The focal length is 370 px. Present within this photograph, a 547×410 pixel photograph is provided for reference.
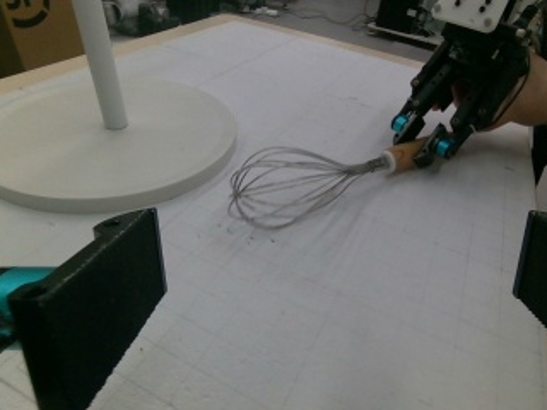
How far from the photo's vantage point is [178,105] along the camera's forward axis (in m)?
0.377

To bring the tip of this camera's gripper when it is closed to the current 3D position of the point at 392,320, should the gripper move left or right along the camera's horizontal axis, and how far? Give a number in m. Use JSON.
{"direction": "right", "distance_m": 0.051}

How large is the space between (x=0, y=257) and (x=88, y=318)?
204 mm

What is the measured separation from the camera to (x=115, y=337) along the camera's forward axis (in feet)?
0.247

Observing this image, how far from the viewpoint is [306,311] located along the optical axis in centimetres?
21.3

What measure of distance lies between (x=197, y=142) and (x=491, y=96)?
0.839ft

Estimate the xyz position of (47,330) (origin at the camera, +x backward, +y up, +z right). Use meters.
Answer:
(-0.058, -0.019, -0.034)

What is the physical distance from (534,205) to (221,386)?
0.304 meters

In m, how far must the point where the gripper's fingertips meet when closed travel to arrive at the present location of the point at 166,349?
0.124

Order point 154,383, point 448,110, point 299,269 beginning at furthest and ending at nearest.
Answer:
point 448,110
point 299,269
point 154,383

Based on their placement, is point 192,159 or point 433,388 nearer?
point 433,388

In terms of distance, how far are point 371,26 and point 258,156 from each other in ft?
10.141

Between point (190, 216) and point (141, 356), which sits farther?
point (190, 216)

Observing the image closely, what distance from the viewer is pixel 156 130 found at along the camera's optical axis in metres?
0.335

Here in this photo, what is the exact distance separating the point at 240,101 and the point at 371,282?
268 millimetres

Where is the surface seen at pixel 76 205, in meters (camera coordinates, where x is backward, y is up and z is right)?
(-0.259, -0.001, -0.132)

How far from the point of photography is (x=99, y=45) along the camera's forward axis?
28.8 cm

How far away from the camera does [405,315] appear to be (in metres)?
0.215

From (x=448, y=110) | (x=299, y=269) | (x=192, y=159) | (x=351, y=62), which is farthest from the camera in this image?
(x=351, y=62)

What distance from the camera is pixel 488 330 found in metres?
0.210

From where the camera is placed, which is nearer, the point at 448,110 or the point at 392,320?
the point at 392,320

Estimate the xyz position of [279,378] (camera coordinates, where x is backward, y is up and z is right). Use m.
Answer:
(-0.182, -0.085, 0.003)

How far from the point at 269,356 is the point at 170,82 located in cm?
32.8

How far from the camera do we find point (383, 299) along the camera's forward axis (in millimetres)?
223

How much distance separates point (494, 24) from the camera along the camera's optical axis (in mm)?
271

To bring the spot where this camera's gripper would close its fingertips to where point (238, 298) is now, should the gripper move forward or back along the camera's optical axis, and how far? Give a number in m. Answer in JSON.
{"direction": "forward", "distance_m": 0.105}

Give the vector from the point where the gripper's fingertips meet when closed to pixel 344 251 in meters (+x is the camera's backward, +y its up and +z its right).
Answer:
(-0.140, -0.025, 0.030)
